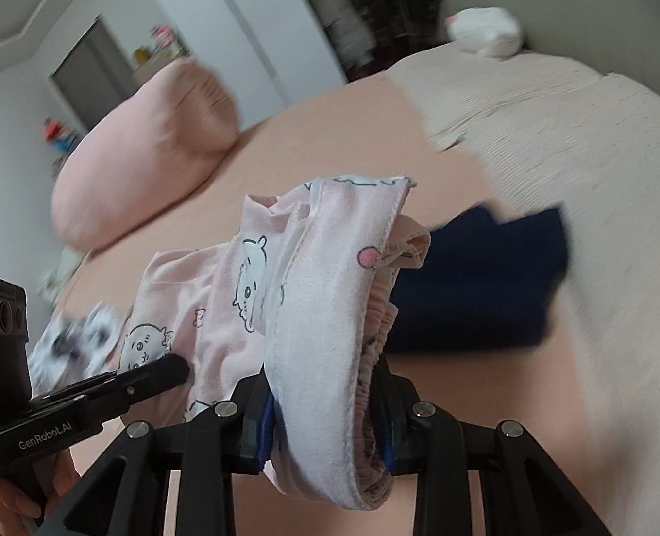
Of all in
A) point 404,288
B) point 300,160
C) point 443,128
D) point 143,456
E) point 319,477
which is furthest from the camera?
point 300,160

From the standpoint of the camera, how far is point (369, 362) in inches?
3.60

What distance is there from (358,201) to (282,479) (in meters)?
0.099

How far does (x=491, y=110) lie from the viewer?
0.384 m

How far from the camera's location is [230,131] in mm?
930

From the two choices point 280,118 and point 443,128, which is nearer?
point 443,128

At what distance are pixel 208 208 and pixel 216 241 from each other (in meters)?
0.168

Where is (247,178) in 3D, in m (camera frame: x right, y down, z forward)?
(-0.189, -0.208, 0.655)

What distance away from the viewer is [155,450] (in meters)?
0.057

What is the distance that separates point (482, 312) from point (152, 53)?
266.7 centimetres

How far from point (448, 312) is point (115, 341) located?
570mm

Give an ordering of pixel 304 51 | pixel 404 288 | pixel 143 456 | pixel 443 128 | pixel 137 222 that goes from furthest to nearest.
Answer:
pixel 304 51, pixel 137 222, pixel 443 128, pixel 404 288, pixel 143 456

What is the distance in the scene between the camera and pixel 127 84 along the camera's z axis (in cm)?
174.7

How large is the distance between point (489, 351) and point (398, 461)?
0.617ft

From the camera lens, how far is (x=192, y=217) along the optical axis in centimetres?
64.8

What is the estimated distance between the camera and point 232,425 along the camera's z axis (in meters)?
0.069

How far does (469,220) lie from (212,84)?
1.032m

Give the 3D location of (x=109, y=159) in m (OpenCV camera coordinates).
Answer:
(-0.643, -0.326, 0.661)

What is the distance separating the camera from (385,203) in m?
0.092

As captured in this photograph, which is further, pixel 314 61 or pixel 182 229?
pixel 314 61

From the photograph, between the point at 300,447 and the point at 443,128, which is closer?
the point at 300,447

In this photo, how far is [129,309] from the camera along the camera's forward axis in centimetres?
50.6

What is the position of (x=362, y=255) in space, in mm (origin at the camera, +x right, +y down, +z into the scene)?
(9, -4, 86)
